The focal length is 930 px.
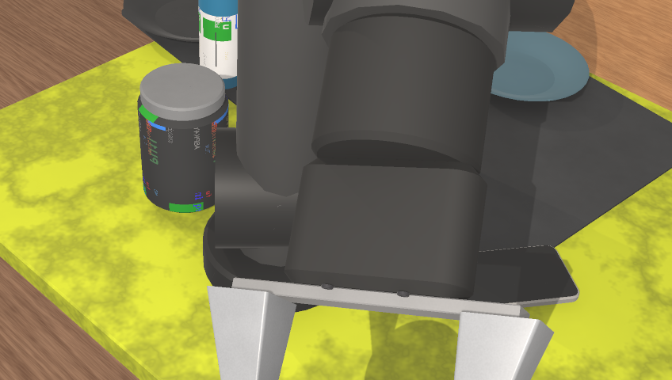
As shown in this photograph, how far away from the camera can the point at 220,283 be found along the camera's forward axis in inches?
33.31

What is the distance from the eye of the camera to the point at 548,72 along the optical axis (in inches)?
46.79

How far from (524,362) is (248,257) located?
1.722ft

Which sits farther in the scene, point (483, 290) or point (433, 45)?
point (483, 290)

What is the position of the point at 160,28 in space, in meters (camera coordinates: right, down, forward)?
(-0.226, -0.209, 1.195)

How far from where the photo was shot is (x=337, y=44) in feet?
1.32

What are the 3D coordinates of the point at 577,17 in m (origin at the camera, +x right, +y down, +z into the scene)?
(0.389, -0.278, 1.495)

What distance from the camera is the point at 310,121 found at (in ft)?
2.40

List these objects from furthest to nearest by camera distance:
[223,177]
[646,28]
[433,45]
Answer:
[646,28] → [223,177] → [433,45]

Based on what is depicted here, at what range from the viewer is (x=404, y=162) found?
39.1 cm

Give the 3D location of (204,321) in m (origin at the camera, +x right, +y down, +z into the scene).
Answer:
(-0.119, 0.118, 0.834)

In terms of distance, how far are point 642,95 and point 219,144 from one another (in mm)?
909

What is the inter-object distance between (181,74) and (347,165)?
0.53 meters

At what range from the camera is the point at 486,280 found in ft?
2.91

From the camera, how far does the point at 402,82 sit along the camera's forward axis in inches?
14.80

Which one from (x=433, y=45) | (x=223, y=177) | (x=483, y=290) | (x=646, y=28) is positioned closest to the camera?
(x=433, y=45)

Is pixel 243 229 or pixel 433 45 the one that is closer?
pixel 433 45

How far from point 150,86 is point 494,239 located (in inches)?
14.74

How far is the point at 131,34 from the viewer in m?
2.46

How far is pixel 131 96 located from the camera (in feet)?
3.57

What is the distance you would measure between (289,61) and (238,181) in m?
0.14

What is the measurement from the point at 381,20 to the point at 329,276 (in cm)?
10.9
